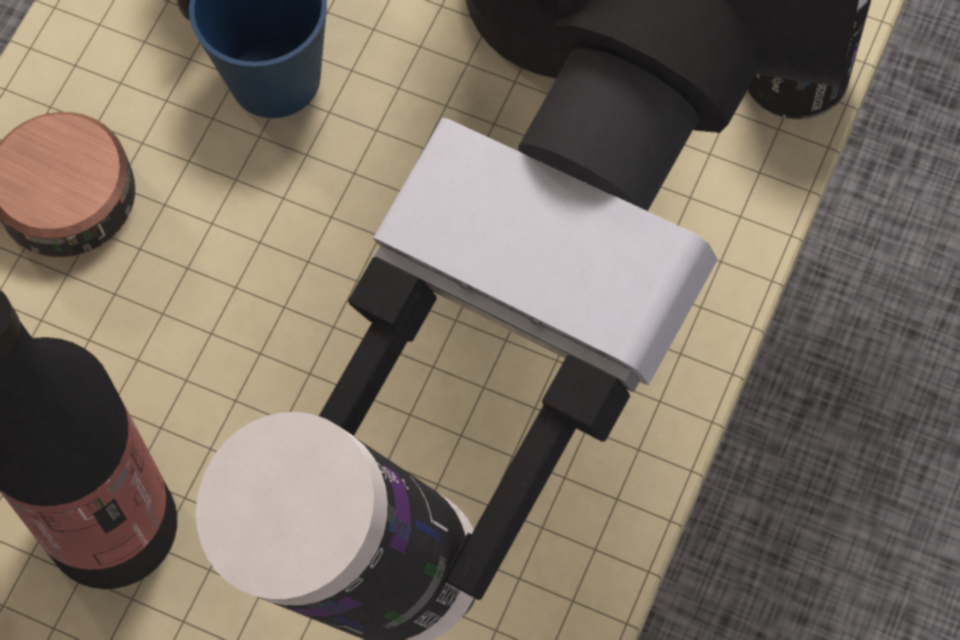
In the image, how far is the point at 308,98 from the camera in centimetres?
125.9

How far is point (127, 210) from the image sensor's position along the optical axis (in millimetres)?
1230

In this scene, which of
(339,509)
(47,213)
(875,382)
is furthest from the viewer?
(875,382)

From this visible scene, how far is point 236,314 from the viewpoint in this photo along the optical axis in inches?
47.71

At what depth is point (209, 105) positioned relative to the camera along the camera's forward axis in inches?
49.96

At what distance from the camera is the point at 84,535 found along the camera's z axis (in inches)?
41.59

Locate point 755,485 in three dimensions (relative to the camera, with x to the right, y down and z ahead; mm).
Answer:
(253, 152, 1866)

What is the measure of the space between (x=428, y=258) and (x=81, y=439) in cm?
24.3

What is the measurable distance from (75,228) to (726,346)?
0.390 meters

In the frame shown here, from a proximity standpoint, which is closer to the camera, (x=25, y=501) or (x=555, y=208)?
(x=555, y=208)

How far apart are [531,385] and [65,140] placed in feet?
1.040

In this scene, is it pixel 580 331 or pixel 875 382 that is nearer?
pixel 580 331

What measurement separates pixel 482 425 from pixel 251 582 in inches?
18.68

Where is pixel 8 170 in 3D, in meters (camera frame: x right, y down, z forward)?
(-0.282, -0.089, 1.215)

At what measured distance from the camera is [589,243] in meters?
0.801

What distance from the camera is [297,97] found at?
1244 millimetres

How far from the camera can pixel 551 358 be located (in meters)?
1.195
